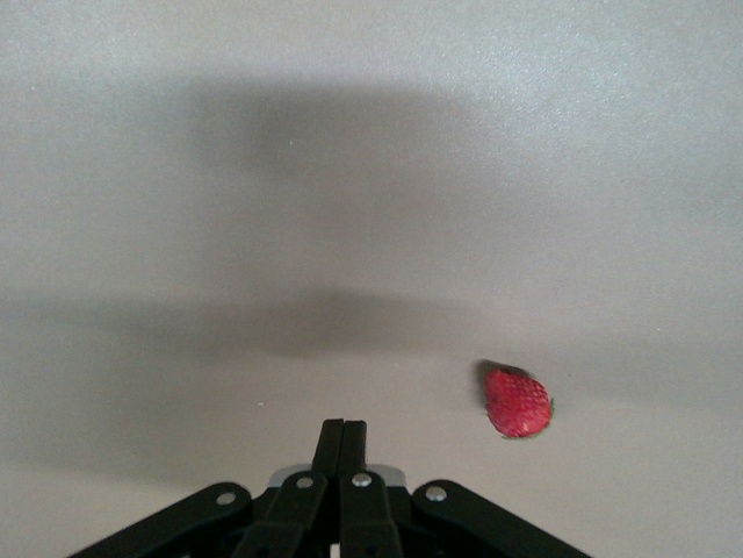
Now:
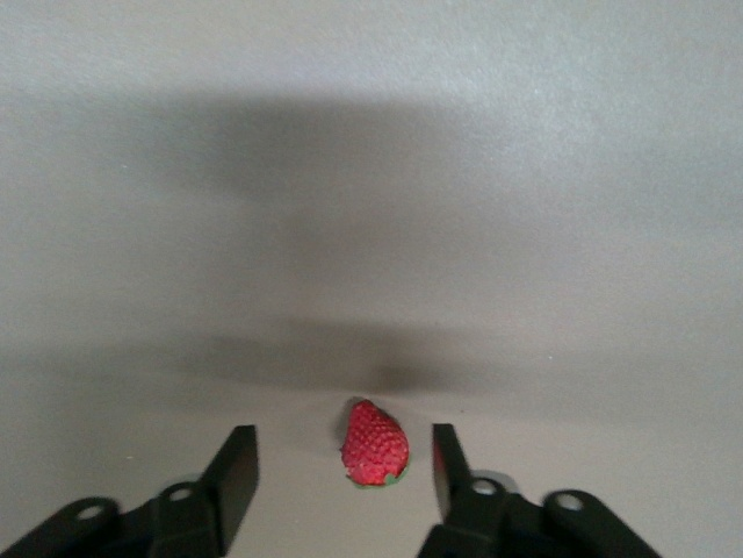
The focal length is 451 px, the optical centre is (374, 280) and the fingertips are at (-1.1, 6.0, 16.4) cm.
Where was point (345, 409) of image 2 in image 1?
[472, 370]
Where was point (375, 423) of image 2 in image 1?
[513, 384]
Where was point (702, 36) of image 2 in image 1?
out of view
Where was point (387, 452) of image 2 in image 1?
[530, 408]
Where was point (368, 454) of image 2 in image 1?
[513, 410]
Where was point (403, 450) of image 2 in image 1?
[540, 408]
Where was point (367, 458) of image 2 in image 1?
[512, 413]
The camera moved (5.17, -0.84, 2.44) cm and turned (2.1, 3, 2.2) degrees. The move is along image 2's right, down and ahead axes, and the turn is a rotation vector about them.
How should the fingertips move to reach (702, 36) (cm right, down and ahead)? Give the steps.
In image 1: out of view, so can't triangulate
Depth by eye ≈ 15.5 cm
Right of the camera ≈ 11.4 cm
Down from the camera ≈ -8.5 cm
From the fingertips = (right, down, depth) - fingertips = (11.4, -8.5, 15.5) - (-1.1, 6.0, 16.4) = (12.5, -14.5, -0.9) cm
Between the fingers? no
